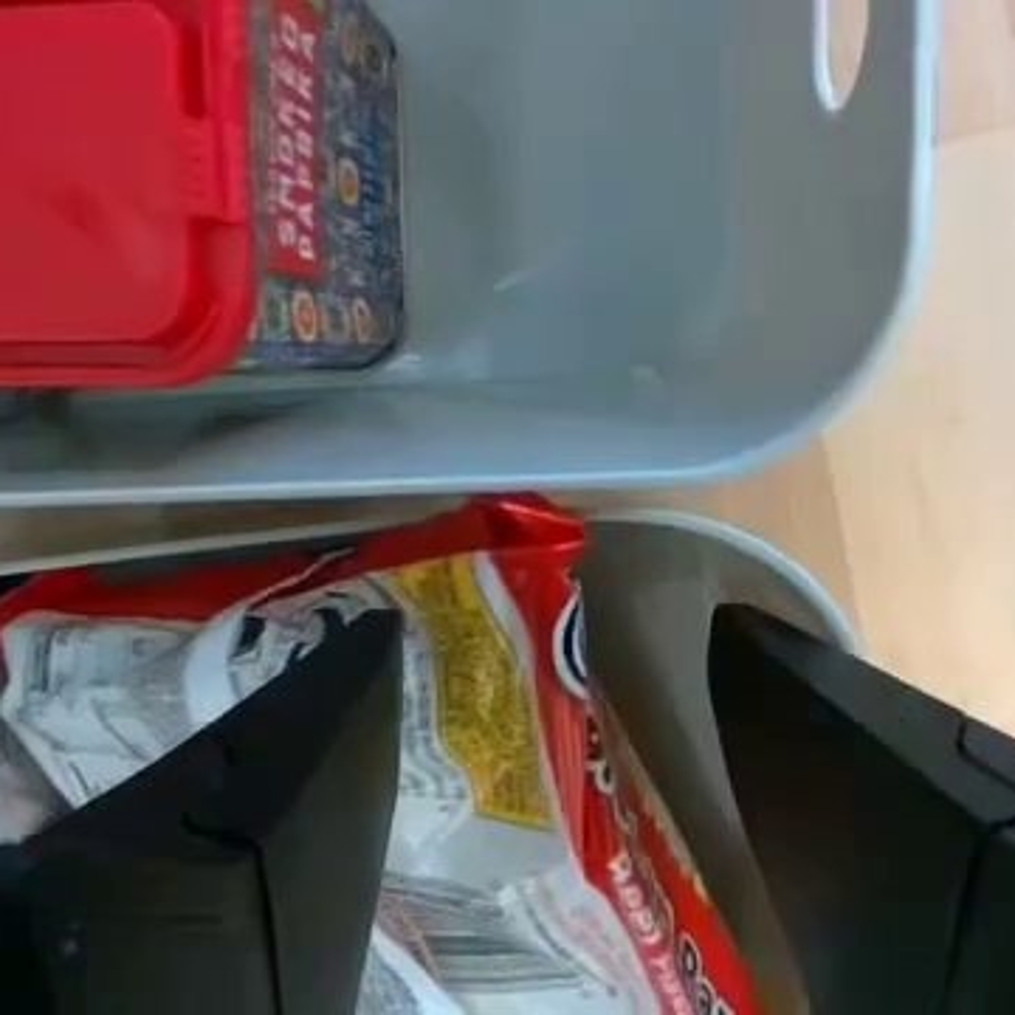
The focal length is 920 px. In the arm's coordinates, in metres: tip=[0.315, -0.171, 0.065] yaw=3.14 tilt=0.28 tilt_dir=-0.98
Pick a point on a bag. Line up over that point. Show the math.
Bag: pixel (472, 692)
Going straight down, the gripper lands at: (573, 654)
Offset right in the picture ≈ -0.011 m
Offset up in the picture ≈ -0.005 m
Picture right, in the arm's axes = (cos(yaw), sin(yaw)) = (cos(3.14), sin(3.14)) = (-1.000, 0.002)
Picture up, in the arm's axes = (-sin(yaw), cos(yaw)) = (-0.002, -1.000)
Move = offset right · picture right + offset up · picture up = -0.011 · (-1.000, 0.002) + (-0.005) · (-0.002, -1.000) = (0.011, 0.005) m
New position = tip + move = (0.315, -0.171) + (0.011, 0.005) = (0.326, -0.166) m
Length of the move = √(0.011² + 0.005²) = 0.012 m
Already lined up (within 0.02 m)? 0.012 < 0.02, so yes
